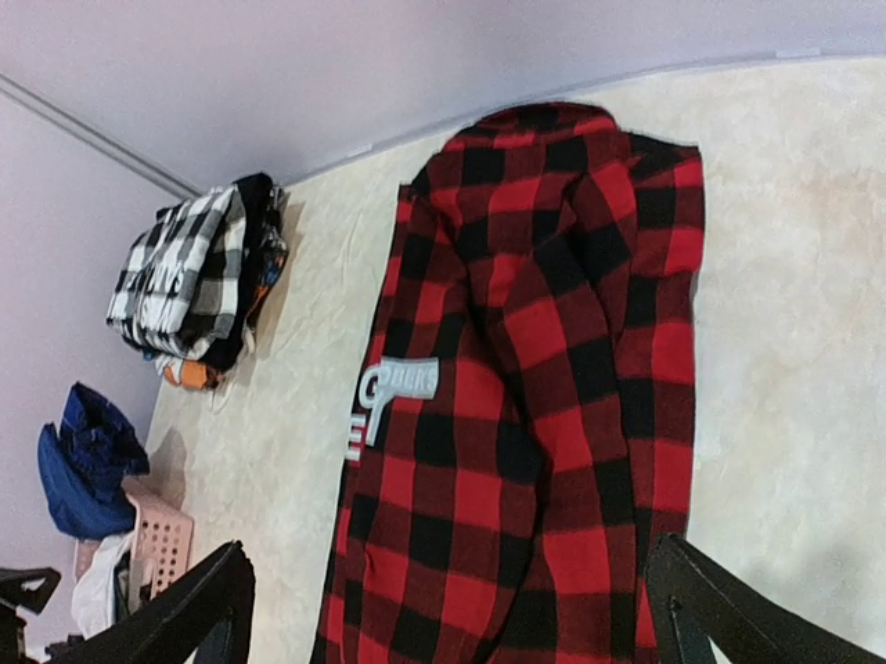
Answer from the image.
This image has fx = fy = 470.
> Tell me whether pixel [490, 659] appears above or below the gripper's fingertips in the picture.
below
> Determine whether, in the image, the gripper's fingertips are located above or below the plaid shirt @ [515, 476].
below
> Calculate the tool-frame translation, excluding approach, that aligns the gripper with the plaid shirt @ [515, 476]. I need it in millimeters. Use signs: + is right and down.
[41, 104]
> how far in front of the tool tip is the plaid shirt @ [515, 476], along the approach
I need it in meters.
0.145
